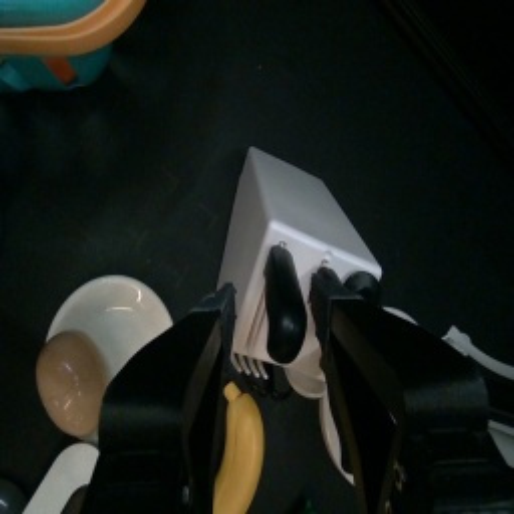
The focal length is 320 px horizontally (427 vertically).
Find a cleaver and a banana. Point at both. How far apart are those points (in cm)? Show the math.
Cleaver: pixel (286, 314), depth ≈ 13.0 cm
Banana: pixel (239, 452), depth ≈ 25.1 cm
Gap in the image plane ≈ 10.4 cm
Depth gap = 25.1 − 13.0 = 12.1 cm
Distance = √(gap in the image plane² + depth gap²) = √(10.4² + 12.1²) = 16.0 cm
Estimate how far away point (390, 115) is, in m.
0.352
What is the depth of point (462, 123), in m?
0.381
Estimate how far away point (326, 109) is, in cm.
33.0
